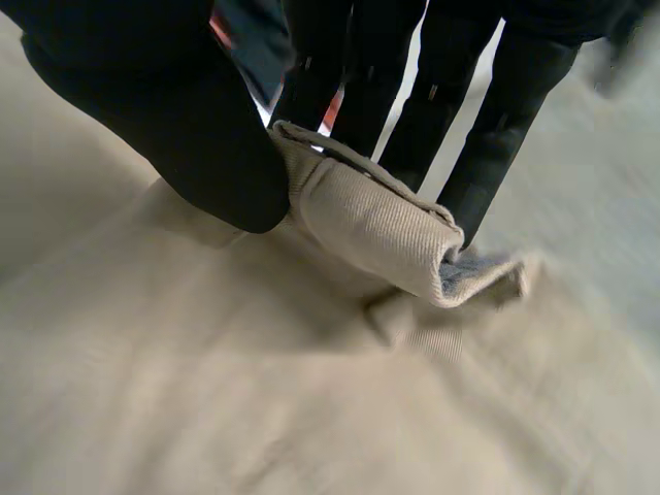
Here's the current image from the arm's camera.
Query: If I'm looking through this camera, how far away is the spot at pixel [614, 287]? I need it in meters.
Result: around 0.58 m
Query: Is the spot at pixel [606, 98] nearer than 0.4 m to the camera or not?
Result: nope
